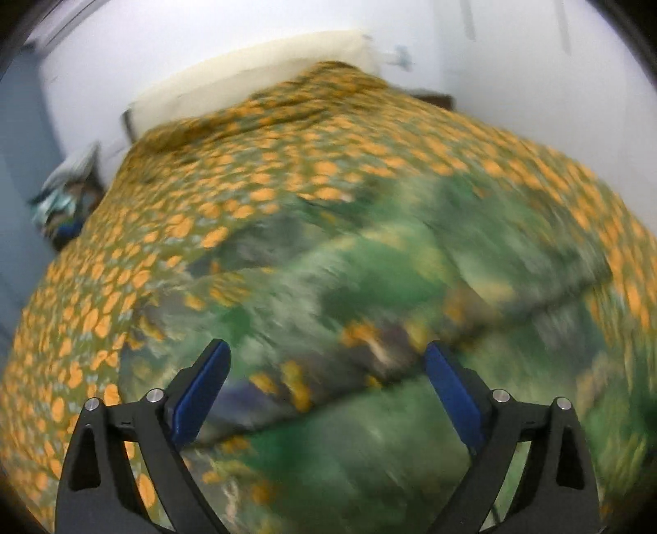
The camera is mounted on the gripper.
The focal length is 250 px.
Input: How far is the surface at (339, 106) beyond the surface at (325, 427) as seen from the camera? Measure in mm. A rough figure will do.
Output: The gap is 910 millimeters.
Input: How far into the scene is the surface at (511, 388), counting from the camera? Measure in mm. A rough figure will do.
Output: That's 164 millimeters.
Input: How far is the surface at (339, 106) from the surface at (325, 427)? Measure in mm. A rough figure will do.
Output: Around 1326 millimeters, point to point.
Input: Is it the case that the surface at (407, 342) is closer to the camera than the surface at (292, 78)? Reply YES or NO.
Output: YES.
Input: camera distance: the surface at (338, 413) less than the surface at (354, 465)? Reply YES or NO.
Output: NO.
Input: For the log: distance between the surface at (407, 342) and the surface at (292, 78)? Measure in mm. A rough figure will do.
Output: It comes to 1574 millimeters.
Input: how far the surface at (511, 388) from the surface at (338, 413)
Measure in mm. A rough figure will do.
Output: Approximately 156 millimeters.
